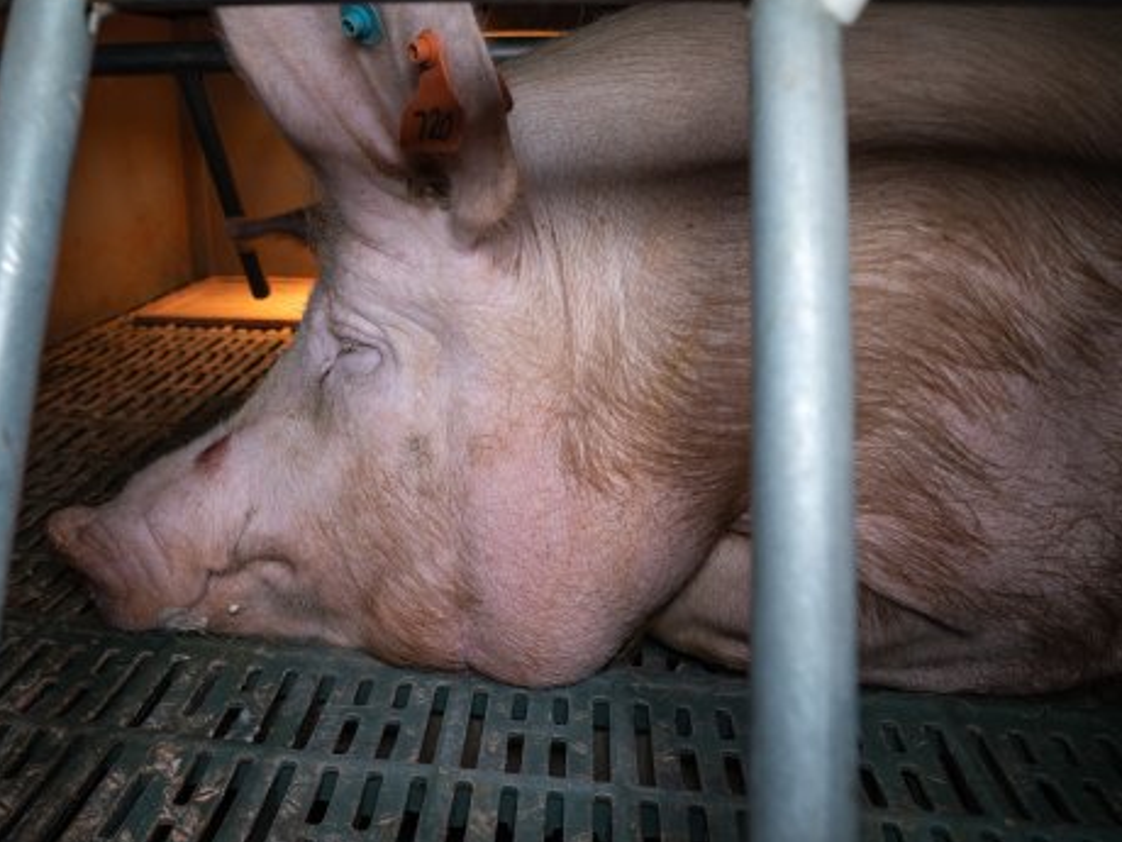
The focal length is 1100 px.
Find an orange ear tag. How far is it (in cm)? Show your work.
Location: (432, 103)
Endpoints: (430, 30), (432, 154)
Apparent size = √((432 - 430)² + (154 - 30)²) = 124 px
True size ≈ 7.0 cm
Depth = focal length × true size / apparent size = 1100 × 7.0 / 124 = 62.1 cm
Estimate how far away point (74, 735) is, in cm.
86.3
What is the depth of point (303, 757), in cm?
84.0
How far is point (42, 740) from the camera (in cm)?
85.9
